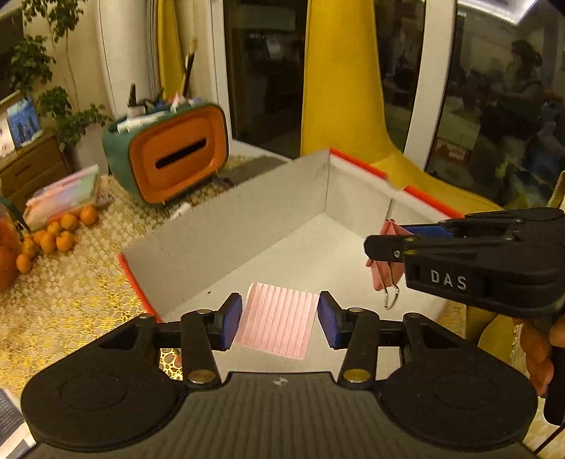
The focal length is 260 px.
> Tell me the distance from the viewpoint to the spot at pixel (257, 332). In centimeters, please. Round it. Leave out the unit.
14
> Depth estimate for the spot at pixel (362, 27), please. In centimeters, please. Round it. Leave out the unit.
34
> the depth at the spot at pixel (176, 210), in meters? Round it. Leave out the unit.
0.39
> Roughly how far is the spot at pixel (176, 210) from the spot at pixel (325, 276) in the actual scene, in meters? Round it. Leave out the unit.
0.25
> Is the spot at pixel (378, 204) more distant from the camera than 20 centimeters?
yes
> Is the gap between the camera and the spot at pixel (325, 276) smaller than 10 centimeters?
no
